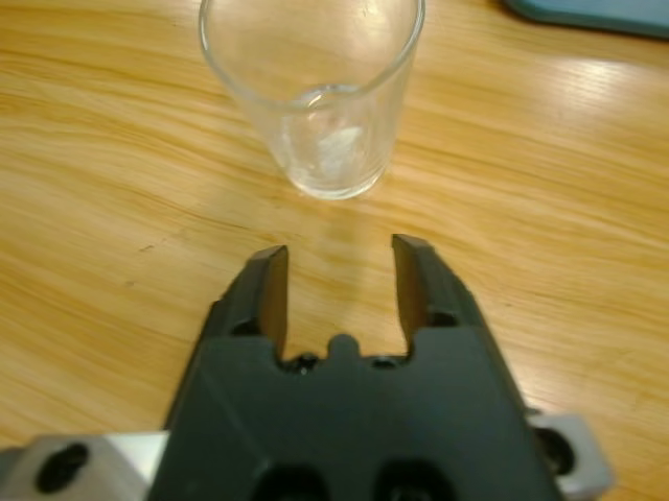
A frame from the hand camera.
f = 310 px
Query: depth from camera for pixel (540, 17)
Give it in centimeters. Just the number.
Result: 17.0
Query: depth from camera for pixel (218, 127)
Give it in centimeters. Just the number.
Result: 18.6
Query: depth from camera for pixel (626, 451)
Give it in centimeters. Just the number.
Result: 14.2
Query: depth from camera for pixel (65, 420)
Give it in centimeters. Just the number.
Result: 17.0
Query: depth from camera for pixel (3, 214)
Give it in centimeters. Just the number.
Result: 19.2
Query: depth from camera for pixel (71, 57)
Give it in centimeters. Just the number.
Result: 20.4
